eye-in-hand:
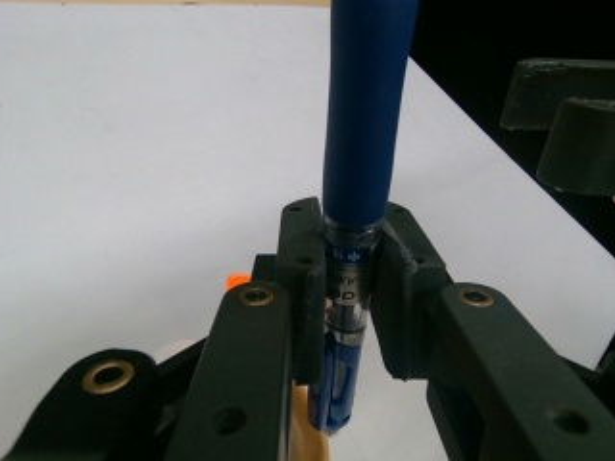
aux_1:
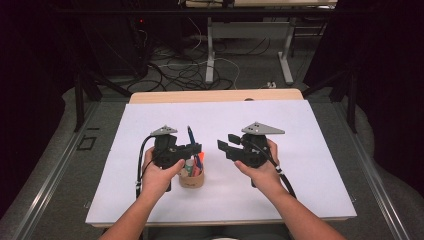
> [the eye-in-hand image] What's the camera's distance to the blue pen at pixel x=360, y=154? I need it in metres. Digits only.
0.066
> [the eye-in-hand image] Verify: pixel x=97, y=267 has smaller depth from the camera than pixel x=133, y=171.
yes
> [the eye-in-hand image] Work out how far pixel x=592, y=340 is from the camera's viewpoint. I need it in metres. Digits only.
0.371
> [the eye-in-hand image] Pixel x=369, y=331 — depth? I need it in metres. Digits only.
0.285
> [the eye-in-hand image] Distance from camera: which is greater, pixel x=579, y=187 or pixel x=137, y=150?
pixel x=137, y=150
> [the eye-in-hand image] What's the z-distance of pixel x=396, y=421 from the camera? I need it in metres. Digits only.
0.252
